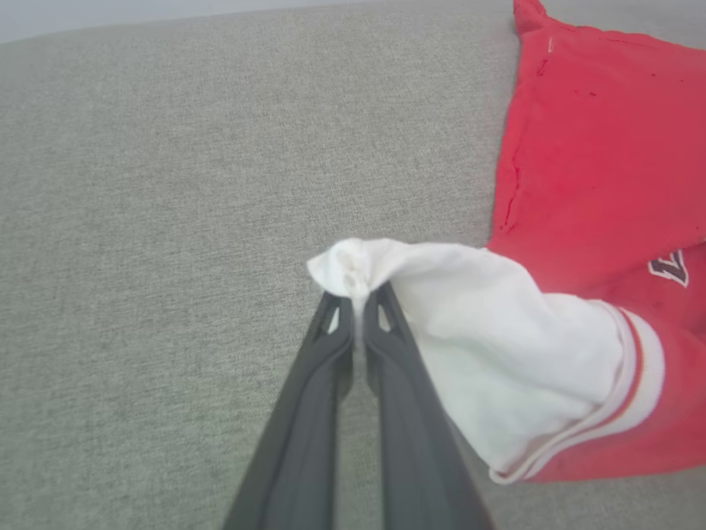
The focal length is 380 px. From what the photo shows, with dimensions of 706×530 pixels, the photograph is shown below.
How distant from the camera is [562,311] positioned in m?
0.106

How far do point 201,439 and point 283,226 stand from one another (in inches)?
4.01

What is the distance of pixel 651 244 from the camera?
0.588 ft

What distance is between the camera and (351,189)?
0.209m

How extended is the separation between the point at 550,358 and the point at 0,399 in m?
0.208

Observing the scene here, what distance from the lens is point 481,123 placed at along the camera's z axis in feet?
0.776

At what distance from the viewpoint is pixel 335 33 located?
30.9 cm

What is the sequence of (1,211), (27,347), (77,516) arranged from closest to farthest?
(77,516), (27,347), (1,211)

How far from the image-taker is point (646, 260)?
175 millimetres

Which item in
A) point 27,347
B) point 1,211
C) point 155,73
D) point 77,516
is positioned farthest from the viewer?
point 155,73

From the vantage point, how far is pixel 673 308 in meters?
0.165

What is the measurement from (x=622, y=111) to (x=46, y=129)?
1.260 feet

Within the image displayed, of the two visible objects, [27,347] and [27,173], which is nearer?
[27,347]

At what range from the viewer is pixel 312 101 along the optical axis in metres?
0.253

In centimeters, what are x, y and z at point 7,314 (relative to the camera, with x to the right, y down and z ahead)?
(-15.7, 2.2, 17.5)

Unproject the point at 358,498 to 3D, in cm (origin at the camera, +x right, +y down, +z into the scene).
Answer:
(0.2, 8.7, 14.2)

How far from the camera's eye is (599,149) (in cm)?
22.3

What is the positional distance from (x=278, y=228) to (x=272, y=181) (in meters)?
0.033

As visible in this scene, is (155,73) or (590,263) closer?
(590,263)

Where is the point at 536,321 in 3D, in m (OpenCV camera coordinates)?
(0.052, 0.016, 0.103)

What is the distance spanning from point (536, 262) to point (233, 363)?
14.6 cm

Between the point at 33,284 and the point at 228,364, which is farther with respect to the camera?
the point at 33,284

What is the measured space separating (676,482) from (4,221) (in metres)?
0.345
